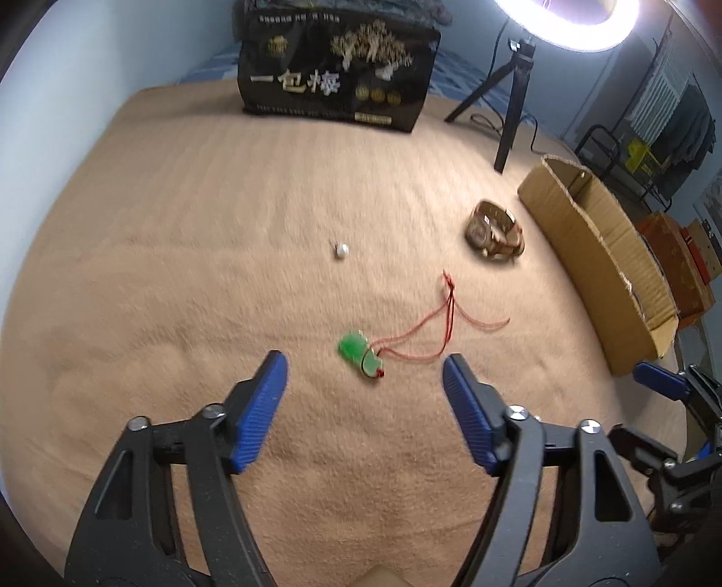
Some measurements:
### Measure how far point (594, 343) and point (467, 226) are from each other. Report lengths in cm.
~18.6 centimeters

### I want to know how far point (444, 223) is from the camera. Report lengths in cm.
~24.1 centimeters

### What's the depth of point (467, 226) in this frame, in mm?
~241 millimeters

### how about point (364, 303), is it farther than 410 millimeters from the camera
no

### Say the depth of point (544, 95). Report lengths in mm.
~1262 millimeters

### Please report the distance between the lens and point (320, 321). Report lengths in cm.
~17.4 centimeters

